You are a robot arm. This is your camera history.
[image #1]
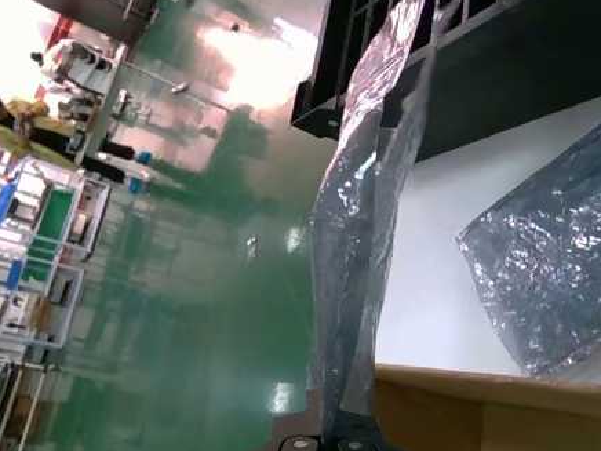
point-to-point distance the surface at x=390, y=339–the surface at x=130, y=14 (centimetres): 699.8
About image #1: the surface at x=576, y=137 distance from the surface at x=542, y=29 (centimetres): 12.7
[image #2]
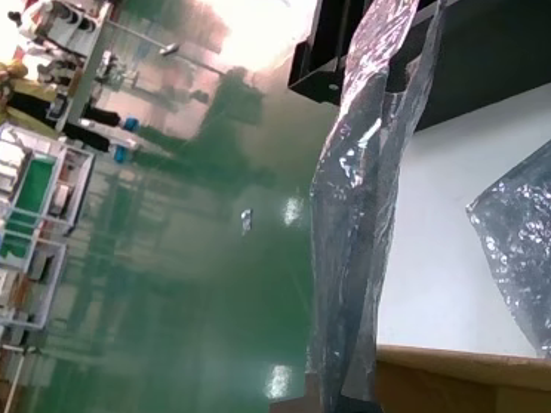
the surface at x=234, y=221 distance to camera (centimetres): 301.0
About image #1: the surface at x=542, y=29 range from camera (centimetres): 41.1
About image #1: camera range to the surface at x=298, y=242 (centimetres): 250.2
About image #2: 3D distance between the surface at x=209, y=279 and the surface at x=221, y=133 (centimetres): 97.6
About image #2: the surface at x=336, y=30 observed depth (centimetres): 65.0
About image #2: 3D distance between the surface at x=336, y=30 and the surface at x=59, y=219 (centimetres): 596.2
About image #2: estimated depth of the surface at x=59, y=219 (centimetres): 613.8
